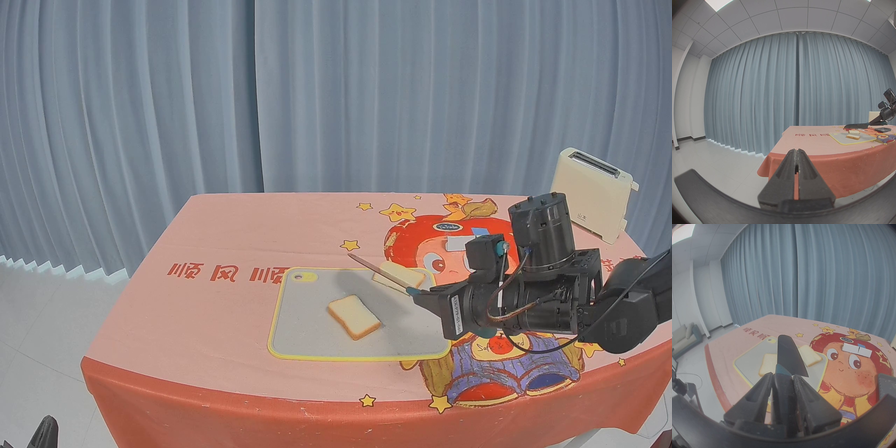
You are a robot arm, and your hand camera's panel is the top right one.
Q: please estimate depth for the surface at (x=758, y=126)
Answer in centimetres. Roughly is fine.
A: 144 centimetres
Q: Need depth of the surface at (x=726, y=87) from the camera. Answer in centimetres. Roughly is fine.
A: 158 centimetres
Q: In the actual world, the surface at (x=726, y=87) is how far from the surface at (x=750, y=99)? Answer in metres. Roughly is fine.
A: 0.82 metres
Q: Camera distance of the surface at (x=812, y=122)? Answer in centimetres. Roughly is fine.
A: 120 centimetres
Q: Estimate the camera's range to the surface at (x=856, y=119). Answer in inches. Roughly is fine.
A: 42 inches
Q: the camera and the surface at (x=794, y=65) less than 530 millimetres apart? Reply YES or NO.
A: NO
